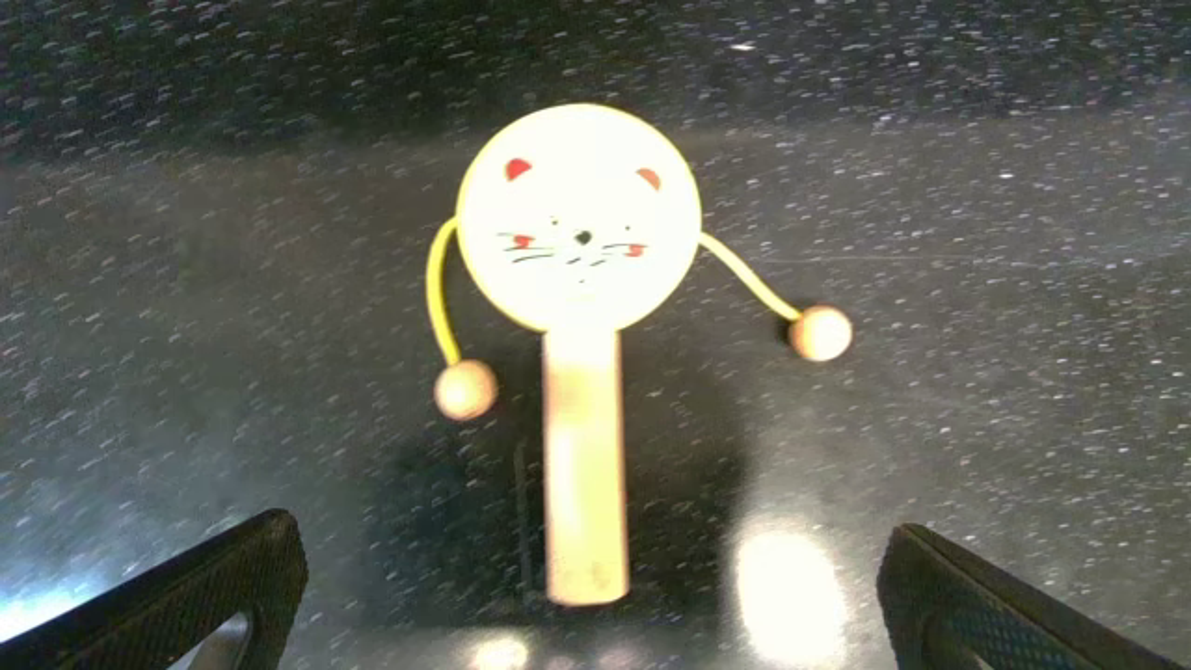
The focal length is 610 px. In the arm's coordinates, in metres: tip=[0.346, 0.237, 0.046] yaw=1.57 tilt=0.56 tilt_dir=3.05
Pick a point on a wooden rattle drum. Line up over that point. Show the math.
Wooden rattle drum: at (577, 220)
Where the gripper would land: (589, 507)
Gap right in the image ~ -0.003 m
Gap up in the image ~ 0.055 m
Image right, in the arm's axes = (cos(yaw), sin(yaw)) = (cos(1.57), sin(1.57)) = (0.001, 1.000)
Image up, in the arm's axes = (-sin(yaw), cos(yaw)) = (-1.000, 0.001)
Move = gap right * image right + gap up * image up = -0.003 * (0.001, 1.000) + 0.055 * (-1.000, 0.001) = (-0.055, -0.003) m
Target = tip + move = (0.346, 0.237) + (-0.055, -0.003) = (0.291, 0.234) m
Distance to move = sqrt((-0.055)**2 + (-0.003)**2) = 0.055 m
Lined up before the move (within 0.02 m)? 0.055 >= 0.02, so no
